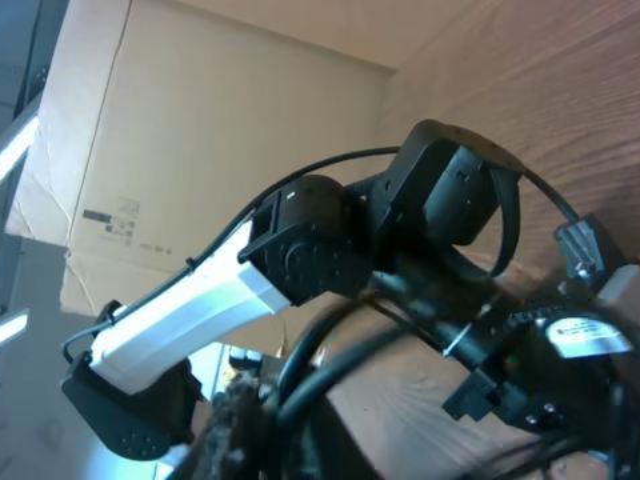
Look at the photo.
Depth to the spot at [612, 226], please. Answer in cm.

32.4

Tell me which of the spot at [374, 268] and the spot at [99, 254] sits nearer to the lens.

spot at [374, 268]

From where this photo was taken, how far away is the spot at [374, 108]? Answer in cm.

108.4

Is the spot at [59, 240] more than 50 centimeters from where the picture was taken? Reply YES or NO.

YES

I'd like the distance from the camera to the spot at [210, 166]. Answer in cm.

100.9

In this picture, how far from the camera is the spot at [180, 224]? Answer in cm.

99.8

Tell me the distance between the spot at [612, 226] and the spot at [374, 268]. Answer in cm.

18.1

